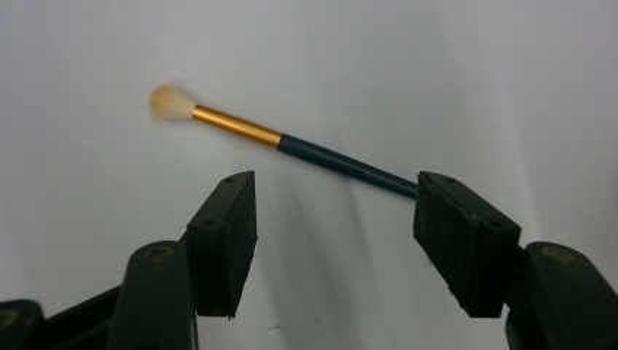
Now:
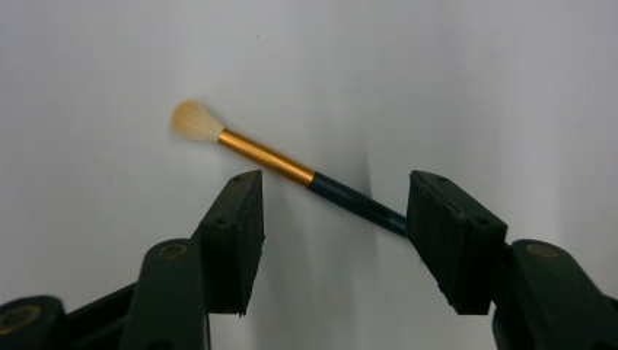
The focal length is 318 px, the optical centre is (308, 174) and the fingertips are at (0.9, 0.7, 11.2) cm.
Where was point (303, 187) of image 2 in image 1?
[273, 148]
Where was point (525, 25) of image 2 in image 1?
out of view
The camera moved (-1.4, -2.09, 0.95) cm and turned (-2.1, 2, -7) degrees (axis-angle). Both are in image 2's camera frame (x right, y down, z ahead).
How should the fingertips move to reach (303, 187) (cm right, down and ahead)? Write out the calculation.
Same point in image 1: (273, 148)
Lens distortion: small
Without the rotation = (273, 148) rotated by (2.1, -2, 7) degrees = (266, 131)
Shift in y = 131 - 187 = -56 px
Pixels from centre = 131 - 174 = -43 px
Depth = (focal length * move down - pixels from centre * move ahead) / shift = (318 * (-2.09) - (-43) * 0.95) / (-56) = (-664.62 - (-40.85)) / (-56) = -623.77 / (-56) = 11.1 cm
Right of the camera = (x - centre x) * depth / focal length = (303 - 308) * 11.1 / 318 = -0.2 cm
Down from the camera = (y - centre y) * depth / focal length = (187 - 174) * 11.1 / 318 = 0.5 cm
From the fingertips = (right, down, depth) - fingertips = (-0.2, 0.5, 11.1) - (0.9, 0.7, 11.2) = (-1.1, -0.2, -0.1) cm
Between the fingers? yes
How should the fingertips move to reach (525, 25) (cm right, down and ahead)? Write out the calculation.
Same point in image 1: out of view, so can't triangulate
Depth: about 12.4 cm
Right of the camera: about 8.6 cm
Down from the camera: about -5.9 cm
From the fingertips = (right, down, depth) - fingertips = (8.6, -5.9, 12.4) - (0.9, 0.7, 11.2) = (7.7, -6.6, 1.2) cm
Between the fingers? no
